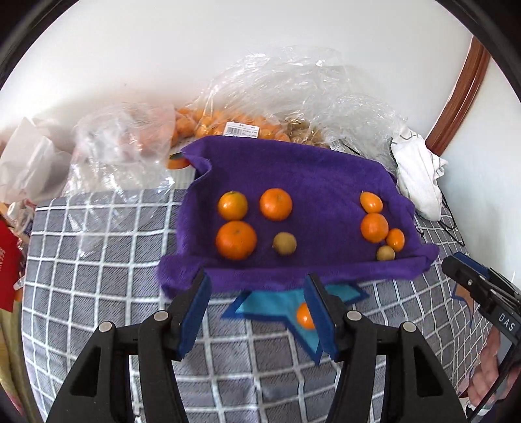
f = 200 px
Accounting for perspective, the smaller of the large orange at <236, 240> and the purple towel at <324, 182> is the large orange.
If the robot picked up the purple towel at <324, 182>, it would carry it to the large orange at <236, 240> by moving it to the left in the frame.
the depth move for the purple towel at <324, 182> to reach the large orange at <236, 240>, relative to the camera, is closer
